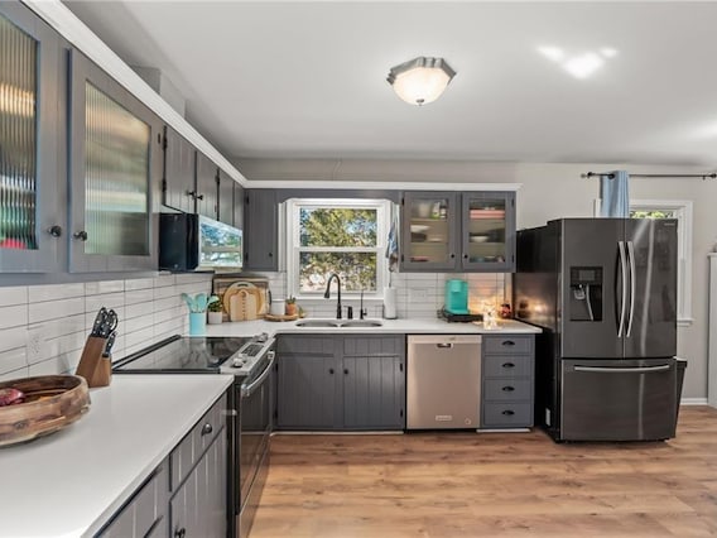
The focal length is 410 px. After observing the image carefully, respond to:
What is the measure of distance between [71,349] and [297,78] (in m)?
1.74

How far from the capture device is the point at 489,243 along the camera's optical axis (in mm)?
3795

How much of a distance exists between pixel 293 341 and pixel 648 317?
109 inches

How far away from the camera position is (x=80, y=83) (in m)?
1.27

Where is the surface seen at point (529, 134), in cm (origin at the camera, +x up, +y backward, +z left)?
(106, -325, -134)

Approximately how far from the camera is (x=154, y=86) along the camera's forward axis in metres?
2.11

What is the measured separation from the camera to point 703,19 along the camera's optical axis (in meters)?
1.79

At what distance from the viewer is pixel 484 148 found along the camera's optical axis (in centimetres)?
363

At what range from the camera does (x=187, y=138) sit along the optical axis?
86.8 inches

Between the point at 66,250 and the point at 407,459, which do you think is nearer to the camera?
the point at 66,250

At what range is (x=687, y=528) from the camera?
2.29m

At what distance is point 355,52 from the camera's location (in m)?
1.97

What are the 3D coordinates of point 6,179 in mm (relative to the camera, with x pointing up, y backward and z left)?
(228, -1008, 901)

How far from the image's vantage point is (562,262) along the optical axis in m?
3.22

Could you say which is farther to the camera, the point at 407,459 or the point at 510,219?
the point at 510,219

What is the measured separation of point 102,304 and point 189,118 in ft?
5.04

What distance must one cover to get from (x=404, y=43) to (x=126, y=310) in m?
1.95

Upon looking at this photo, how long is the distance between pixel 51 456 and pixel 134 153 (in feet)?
3.78

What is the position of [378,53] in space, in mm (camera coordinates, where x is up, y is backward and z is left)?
(1044, -1979, -93)

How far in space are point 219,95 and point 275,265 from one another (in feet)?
5.26

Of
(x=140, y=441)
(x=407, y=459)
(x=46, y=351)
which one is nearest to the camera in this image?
(x=140, y=441)

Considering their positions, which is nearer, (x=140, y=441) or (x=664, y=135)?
(x=140, y=441)

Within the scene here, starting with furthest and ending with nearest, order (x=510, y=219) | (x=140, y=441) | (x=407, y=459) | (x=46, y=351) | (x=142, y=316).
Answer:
(x=510, y=219) → (x=407, y=459) → (x=142, y=316) → (x=46, y=351) → (x=140, y=441)
